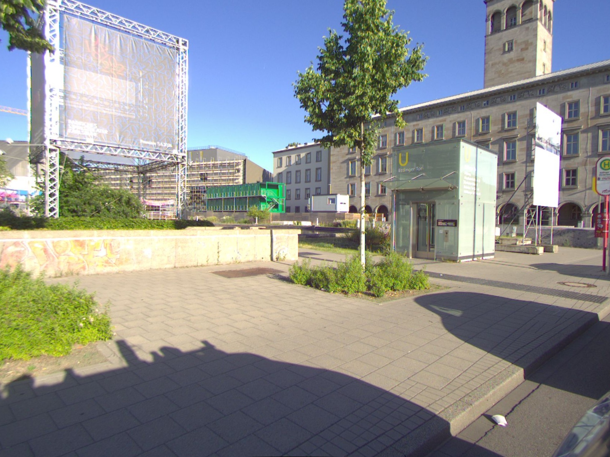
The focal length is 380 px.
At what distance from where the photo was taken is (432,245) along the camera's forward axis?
16382mm

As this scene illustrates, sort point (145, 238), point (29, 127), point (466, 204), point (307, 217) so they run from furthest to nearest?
1. point (307, 217)
2. point (29, 127)
3. point (466, 204)
4. point (145, 238)

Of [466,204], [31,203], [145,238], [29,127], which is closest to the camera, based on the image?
[145,238]

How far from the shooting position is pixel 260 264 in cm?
1020

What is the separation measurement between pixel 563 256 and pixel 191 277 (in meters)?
15.9

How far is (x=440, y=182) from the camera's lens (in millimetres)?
13645

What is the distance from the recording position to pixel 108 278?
755cm

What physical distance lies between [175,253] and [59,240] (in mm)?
2536

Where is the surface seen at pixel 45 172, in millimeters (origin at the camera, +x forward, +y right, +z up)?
(13232, -9260, 1929)

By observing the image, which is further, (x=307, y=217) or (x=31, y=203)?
(x=307, y=217)

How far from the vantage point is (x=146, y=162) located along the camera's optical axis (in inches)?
749

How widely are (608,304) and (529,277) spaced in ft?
9.86

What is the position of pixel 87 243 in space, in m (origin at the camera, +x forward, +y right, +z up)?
(8.03, -4.70, -0.31)

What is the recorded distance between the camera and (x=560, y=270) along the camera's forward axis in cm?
1145

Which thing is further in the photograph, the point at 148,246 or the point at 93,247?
the point at 148,246

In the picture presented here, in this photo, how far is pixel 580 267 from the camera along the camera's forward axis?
40.6 ft

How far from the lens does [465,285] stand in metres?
8.45

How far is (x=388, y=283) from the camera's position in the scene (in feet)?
24.8

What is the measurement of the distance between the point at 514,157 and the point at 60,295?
193 ft

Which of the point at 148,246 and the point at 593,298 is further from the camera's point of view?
the point at 148,246

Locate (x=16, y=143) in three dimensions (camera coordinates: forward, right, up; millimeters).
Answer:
(12942, -10080, 2877)

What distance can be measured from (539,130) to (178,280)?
1779 centimetres

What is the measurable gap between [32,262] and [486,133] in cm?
5996
